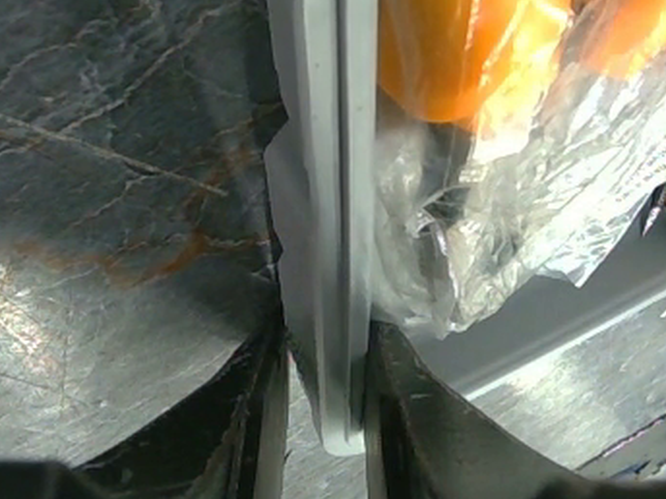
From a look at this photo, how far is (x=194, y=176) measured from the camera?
0.110m

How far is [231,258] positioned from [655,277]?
0.331 feet

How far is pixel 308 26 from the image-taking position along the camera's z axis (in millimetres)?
74

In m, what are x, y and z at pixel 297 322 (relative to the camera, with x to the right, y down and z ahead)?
(-0.006, 0.012, 0.130)

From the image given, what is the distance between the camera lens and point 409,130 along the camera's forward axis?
9.6 centimetres

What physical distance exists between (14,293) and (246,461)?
49 mm

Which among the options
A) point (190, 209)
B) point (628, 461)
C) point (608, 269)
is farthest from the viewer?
point (628, 461)

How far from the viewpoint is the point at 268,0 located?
0.093 metres

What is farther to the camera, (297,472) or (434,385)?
(297,472)

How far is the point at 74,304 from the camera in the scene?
0.117 m

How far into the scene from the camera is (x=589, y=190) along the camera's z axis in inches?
4.64

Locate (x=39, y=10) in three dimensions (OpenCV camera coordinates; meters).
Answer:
(-0.031, -0.026, 0.080)

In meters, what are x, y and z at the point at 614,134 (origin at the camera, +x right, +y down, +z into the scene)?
(0.041, -0.017, 0.109)

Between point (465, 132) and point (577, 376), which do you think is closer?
point (465, 132)

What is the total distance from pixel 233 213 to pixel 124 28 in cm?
4.0

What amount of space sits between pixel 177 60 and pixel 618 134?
0.207ft

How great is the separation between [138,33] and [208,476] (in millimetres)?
51

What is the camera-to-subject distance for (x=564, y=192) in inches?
4.54

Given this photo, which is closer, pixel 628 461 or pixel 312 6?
pixel 312 6

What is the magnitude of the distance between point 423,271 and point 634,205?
3.8cm

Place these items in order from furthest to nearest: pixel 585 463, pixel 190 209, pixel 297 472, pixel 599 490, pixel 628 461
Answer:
pixel 628 461, pixel 585 463, pixel 297 472, pixel 190 209, pixel 599 490

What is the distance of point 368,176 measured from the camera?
9.4cm

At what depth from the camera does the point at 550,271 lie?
5.34 inches
